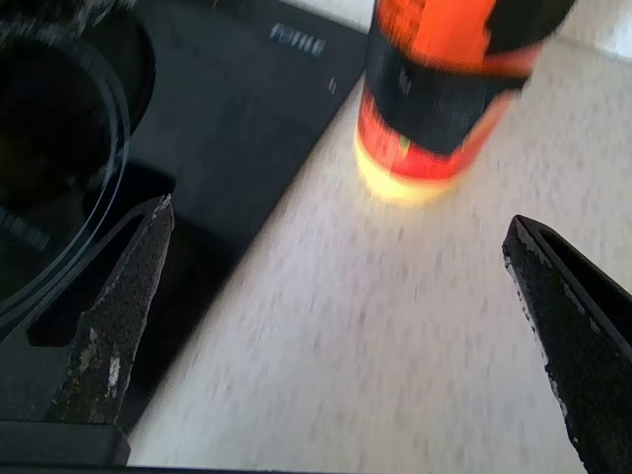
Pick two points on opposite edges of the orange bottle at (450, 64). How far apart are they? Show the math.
Actual size: about 5.4 cm
Edge pixels: (374, 18), (511, 101)
Size in the image = sqrt((511 - 374)^2 + (101 - 18)^2) = 160 px
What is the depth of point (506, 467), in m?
0.159
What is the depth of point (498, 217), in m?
0.198
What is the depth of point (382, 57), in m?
0.156
